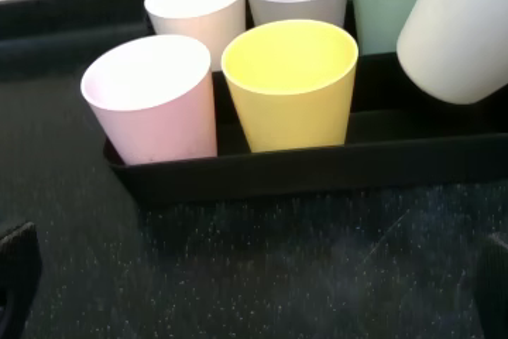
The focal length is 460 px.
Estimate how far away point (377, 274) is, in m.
0.243
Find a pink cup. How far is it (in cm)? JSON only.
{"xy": [147, 79], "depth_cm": 31.1}
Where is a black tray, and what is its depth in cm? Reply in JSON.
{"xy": [422, 140], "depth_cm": 25.8}
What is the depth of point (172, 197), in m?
0.297
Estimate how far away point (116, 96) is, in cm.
29.9
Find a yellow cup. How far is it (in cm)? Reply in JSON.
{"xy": [288, 62], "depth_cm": 31.7}
